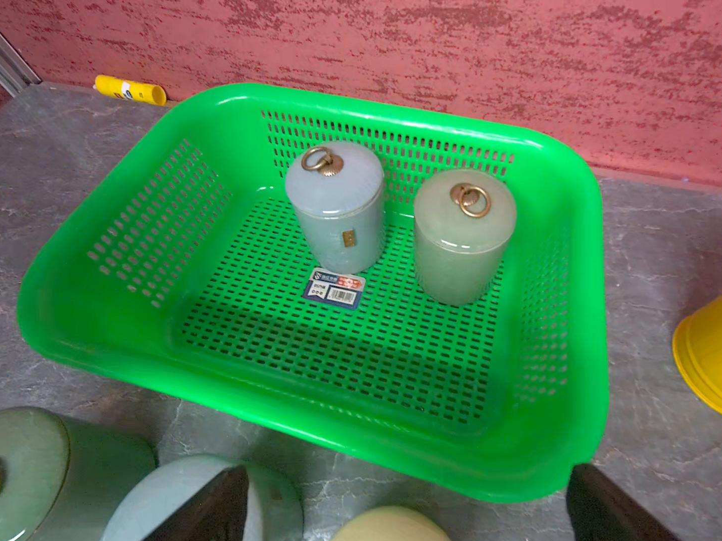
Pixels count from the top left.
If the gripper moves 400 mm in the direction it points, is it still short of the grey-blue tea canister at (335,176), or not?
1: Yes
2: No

2

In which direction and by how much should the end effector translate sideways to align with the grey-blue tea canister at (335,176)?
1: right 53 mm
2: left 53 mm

2

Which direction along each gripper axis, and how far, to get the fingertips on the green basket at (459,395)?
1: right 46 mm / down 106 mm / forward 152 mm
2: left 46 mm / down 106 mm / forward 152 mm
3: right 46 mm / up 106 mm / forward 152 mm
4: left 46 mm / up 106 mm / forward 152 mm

1

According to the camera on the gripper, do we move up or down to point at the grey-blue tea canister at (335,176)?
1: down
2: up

2

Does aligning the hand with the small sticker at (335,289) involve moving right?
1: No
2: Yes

1

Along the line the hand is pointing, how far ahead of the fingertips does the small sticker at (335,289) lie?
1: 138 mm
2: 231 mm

2

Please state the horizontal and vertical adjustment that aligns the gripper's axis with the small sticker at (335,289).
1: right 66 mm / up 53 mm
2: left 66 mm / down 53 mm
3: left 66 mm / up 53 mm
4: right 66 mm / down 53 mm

2

